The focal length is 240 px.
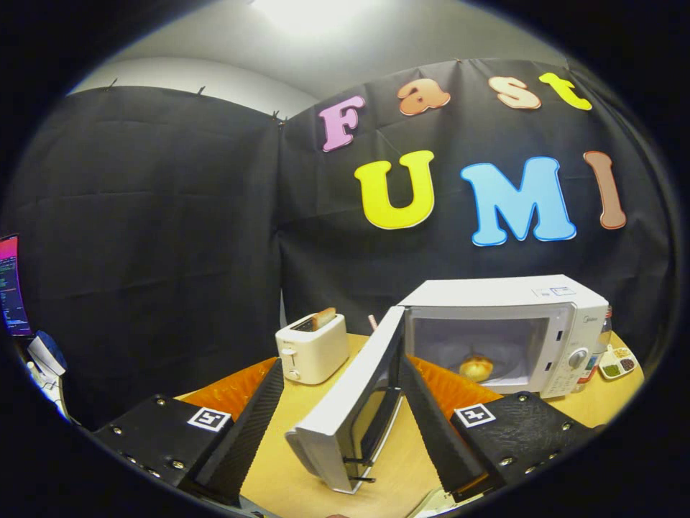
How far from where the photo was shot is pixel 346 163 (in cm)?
91.3

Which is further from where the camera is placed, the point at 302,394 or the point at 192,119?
the point at 192,119

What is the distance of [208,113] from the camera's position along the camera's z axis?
2.454 ft

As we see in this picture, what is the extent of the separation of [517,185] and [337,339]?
2.479 feet

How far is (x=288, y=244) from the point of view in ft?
3.455

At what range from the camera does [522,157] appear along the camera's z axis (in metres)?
0.525

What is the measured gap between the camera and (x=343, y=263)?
920mm

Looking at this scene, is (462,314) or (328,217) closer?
(462,314)

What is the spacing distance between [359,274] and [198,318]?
2.165 ft

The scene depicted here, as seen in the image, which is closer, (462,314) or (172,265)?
(462,314)

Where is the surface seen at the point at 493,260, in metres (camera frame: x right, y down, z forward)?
(0.461, -0.001, 0.631)

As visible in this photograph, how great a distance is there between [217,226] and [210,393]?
0.907 meters

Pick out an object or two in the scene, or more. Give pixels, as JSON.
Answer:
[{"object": "table", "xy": [299, 475]}]

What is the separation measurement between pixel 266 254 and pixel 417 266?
0.646 metres

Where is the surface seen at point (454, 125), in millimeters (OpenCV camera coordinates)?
(394, -556, 652)

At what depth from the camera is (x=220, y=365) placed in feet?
2.561

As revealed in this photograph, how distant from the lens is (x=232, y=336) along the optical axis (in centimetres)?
85.0

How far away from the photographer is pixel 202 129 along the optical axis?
0.745 m
